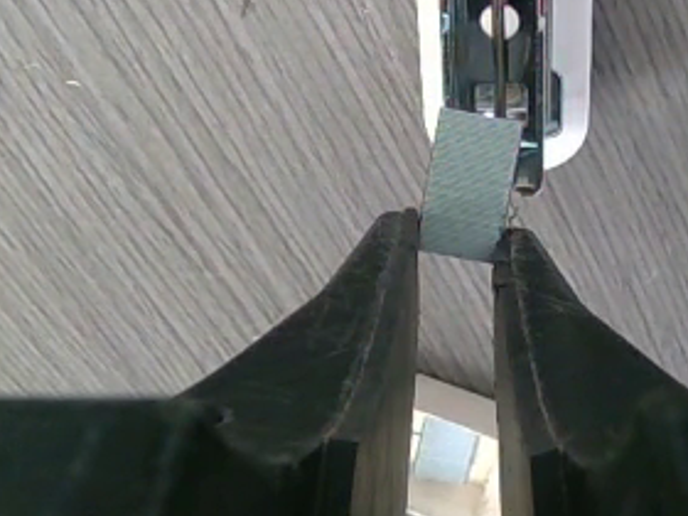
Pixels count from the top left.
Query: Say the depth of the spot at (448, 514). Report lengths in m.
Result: around 0.228 m
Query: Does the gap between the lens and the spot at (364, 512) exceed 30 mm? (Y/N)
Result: Y
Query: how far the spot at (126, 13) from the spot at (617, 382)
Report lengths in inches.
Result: around 5.1 in
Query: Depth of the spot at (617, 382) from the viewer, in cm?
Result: around 8.4 cm
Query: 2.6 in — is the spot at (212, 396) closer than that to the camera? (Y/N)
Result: N
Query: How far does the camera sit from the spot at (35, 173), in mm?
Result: around 208 mm
